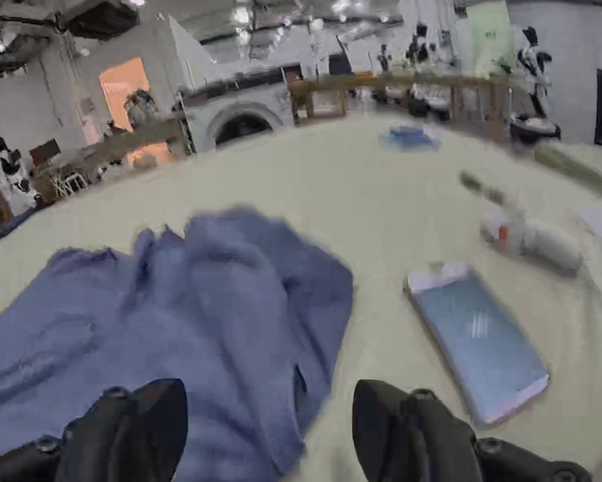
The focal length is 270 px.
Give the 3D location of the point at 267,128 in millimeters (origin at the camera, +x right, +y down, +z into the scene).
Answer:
(-186, -662, 1527)

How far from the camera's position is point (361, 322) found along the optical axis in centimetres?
23.1

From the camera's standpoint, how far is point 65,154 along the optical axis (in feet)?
14.45

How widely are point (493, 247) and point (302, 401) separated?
273 millimetres

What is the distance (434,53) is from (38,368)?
15.651 ft

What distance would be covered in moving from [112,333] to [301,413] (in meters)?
0.22

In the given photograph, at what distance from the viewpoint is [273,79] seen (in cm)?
136.5

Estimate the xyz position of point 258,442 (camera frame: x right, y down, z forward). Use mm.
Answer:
(-24, 127, 141)

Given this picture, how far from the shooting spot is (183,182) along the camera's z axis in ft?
2.27

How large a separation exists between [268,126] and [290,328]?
1514 mm

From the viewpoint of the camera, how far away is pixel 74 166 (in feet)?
4.49

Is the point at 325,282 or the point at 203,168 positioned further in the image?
the point at 203,168

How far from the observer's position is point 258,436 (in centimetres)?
14.3

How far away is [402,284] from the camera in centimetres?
26.1

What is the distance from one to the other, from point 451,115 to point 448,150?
4.24m

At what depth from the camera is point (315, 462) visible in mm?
139

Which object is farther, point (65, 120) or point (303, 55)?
point (303, 55)

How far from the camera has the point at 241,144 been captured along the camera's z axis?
985 millimetres

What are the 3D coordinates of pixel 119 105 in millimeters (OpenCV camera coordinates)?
(-4152, -3334, 5034)

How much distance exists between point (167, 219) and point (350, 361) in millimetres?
433

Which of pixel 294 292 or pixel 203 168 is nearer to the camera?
pixel 294 292

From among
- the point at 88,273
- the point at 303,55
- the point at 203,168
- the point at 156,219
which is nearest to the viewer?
the point at 88,273

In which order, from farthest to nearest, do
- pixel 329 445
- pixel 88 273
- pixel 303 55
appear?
1. pixel 303 55
2. pixel 88 273
3. pixel 329 445
